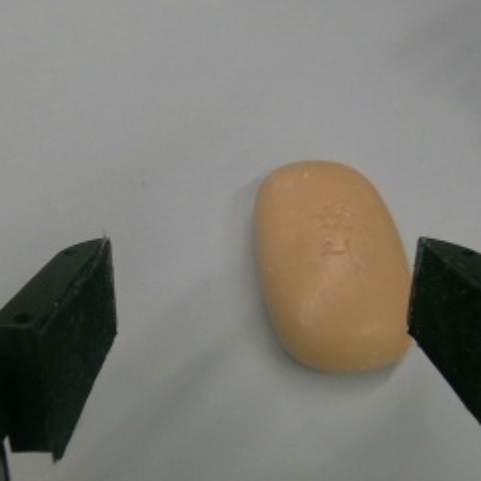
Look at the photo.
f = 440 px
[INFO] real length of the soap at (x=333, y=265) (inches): 3.4
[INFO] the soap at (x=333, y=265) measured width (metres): 0.056
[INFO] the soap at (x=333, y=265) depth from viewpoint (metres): 0.158
